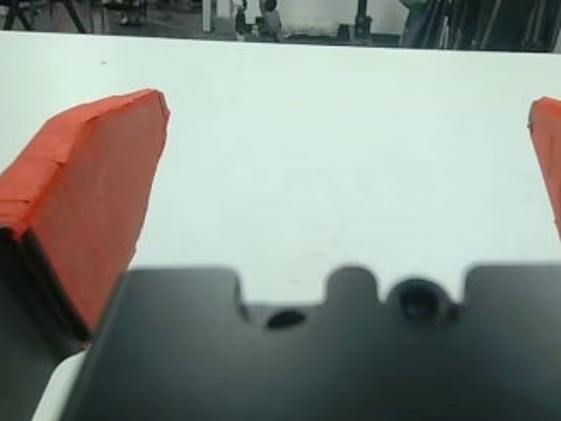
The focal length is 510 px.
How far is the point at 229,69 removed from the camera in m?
0.549

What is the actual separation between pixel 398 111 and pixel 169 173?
8.80 inches

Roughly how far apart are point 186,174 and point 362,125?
163 mm

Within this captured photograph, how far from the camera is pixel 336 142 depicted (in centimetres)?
38.5

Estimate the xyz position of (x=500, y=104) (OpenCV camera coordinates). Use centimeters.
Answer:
(22.0, -10.5, 48.5)

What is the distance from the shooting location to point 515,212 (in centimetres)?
30.0

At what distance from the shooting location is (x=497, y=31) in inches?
82.18

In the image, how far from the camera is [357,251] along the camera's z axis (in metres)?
0.260

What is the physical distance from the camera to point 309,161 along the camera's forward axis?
0.353 m

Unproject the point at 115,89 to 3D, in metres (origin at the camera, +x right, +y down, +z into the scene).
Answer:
(-0.147, -0.109, 0.474)

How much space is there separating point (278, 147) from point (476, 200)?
0.145m

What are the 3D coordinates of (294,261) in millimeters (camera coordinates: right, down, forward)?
(7, 24, 251)

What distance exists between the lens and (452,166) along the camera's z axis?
35.6cm

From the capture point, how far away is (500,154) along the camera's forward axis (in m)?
0.377

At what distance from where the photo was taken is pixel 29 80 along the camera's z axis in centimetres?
48.3
